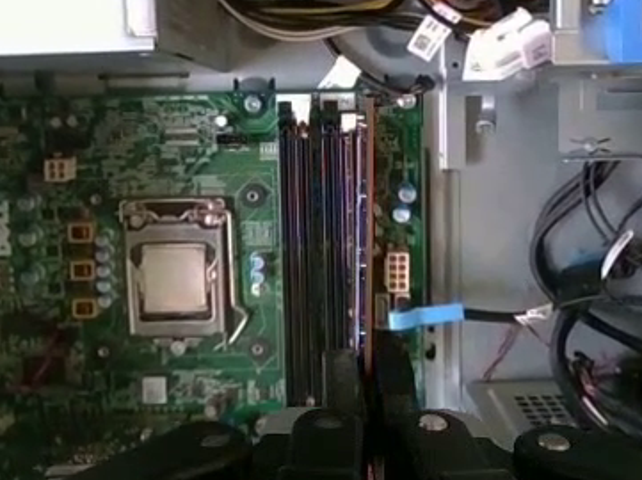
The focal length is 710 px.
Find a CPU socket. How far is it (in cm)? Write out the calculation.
Pixel: (176, 239)
Endpoints: (175, 200), (181, 336)
Apparent span = sqrt((181 - 175)**2 + (336 - 200)**2) = 136 px
True span ~ 6.6 cm
Depth = focal length * true span / apparent span = 710 * 6.6 / 136 = 34.5 cm
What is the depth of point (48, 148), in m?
0.33
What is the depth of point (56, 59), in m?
0.21
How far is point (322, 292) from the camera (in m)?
0.33
